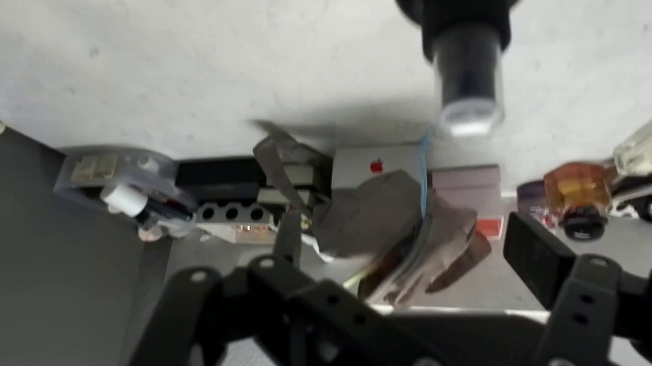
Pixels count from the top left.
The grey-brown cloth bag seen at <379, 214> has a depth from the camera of 33.8 centimetres.
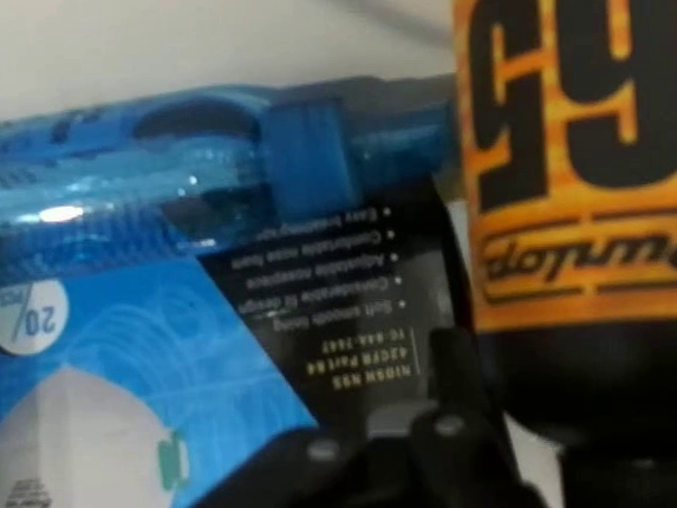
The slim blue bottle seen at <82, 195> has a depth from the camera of 16.6 centimetres.
